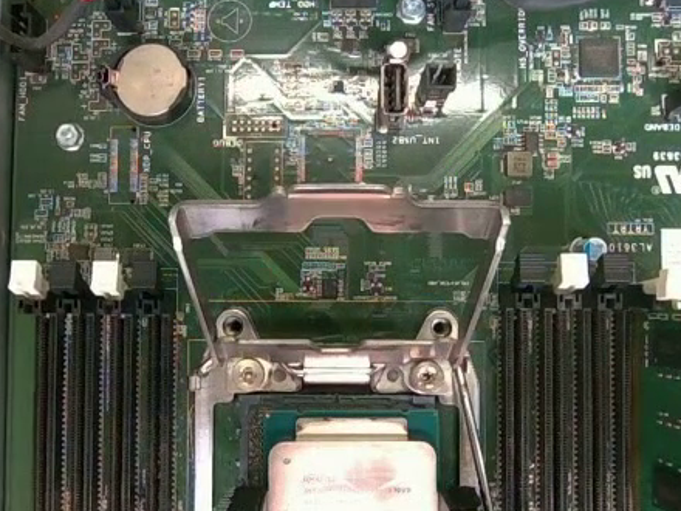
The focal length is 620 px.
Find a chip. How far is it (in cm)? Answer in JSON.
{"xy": [598, 54], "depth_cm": 16.8}
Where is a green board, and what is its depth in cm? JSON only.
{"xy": [564, 89], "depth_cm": 16.8}
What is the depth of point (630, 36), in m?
0.168
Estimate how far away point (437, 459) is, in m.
0.160
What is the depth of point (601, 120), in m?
0.167
